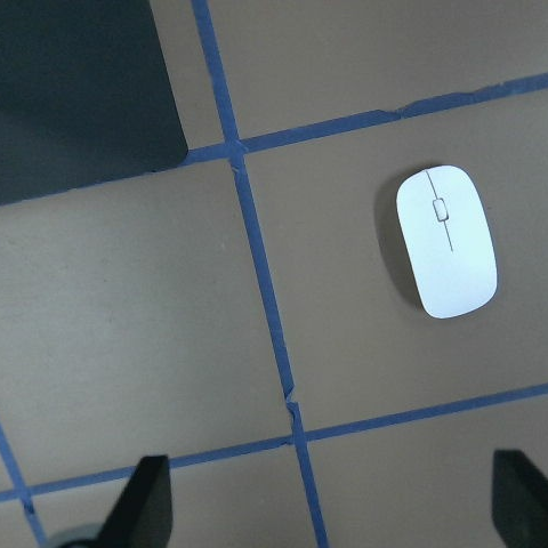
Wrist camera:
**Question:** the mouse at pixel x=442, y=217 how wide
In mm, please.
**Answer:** 57 mm

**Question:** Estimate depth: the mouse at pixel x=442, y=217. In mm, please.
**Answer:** 346 mm

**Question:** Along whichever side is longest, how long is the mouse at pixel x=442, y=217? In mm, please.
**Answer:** 103 mm

